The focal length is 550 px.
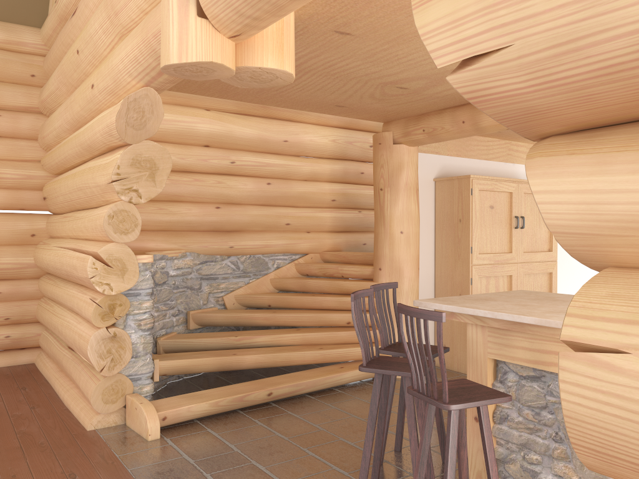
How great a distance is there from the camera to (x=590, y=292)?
1166 mm

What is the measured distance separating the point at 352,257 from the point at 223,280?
5.52ft

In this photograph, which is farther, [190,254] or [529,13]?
[190,254]

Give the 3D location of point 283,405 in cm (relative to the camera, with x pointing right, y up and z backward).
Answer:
(-35, -164, -547)

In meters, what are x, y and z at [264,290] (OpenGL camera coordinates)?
(-0.71, -0.67, -7.18)

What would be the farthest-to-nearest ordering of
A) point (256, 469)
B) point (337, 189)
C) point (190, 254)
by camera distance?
point (337, 189) > point (190, 254) > point (256, 469)

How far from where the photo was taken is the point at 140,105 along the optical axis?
4071 millimetres

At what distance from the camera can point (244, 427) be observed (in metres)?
4.85

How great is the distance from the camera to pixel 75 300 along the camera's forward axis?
536 centimetres

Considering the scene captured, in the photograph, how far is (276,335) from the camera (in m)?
6.21

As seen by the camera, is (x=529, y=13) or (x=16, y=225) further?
(x=16, y=225)

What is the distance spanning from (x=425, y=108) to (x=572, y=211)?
4909mm

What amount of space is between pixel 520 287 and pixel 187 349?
423cm

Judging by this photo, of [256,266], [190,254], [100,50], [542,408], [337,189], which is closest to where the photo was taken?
[542,408]

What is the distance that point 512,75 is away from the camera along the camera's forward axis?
49.1 inches

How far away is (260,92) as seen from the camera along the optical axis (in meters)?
5.24

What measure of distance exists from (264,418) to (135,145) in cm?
267

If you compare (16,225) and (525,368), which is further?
(16,225)

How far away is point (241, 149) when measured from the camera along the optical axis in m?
6.95

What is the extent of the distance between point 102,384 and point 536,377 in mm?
3563

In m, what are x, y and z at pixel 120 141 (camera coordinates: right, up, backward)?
(-1.59, 0.79, -4.43)

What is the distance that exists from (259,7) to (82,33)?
3156 millimetres

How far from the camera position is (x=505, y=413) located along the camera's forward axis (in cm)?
335
